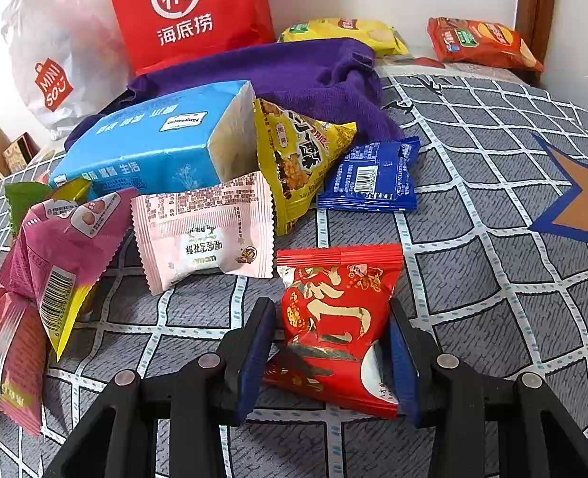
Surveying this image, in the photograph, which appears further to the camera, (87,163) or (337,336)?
(87,163)

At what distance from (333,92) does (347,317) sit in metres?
0.158

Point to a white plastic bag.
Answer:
(57, 56)

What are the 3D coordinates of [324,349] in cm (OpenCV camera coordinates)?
(1.0, 3.8, 9.5)

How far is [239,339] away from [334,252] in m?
0.052

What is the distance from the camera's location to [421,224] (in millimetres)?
143

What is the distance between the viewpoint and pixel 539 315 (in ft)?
0.302

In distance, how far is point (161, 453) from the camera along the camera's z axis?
0.089 m

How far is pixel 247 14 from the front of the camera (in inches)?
12.01

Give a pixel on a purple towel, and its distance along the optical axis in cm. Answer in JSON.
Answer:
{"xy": [285, 70], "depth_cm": 31.7}

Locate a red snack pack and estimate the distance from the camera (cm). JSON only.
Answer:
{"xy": [336, 311], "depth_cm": 10.0}

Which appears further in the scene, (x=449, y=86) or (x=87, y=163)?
(x=449, y=86)

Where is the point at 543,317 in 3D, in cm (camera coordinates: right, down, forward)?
(10.9, 3.7, 9.1)

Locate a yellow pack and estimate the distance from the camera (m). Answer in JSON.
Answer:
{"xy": [294, 155], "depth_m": 0.144}

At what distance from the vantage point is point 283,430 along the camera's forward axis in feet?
0.297

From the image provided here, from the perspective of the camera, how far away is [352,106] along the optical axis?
186 millimetres

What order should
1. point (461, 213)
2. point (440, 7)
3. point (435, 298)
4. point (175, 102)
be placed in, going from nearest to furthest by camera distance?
1. point (435, 298)
2. point (461, 213)
3. point (175, 102)
4. point (440, 7)

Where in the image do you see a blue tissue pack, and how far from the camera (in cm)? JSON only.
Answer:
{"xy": [156, 141], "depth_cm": 14.1}

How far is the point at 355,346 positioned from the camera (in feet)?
0.303

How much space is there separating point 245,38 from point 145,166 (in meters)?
0.304

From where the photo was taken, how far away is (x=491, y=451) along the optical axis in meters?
0.067

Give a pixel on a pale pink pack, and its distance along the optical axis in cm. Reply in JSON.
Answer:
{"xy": [204, 236], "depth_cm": 13.8}

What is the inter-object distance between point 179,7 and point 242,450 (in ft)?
1.567
